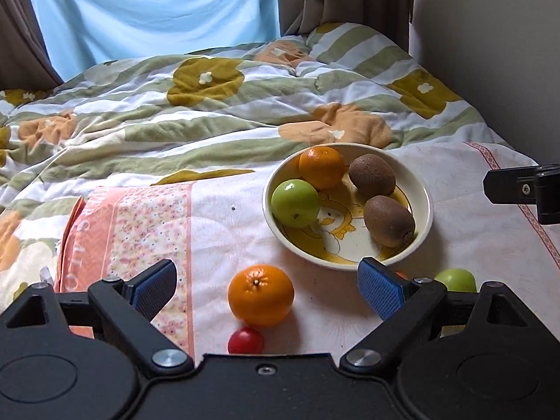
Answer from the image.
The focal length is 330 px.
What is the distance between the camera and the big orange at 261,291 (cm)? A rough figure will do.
28
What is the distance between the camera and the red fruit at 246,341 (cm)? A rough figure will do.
27
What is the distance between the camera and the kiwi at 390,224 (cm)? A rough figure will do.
33
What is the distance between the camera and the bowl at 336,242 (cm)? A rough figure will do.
36
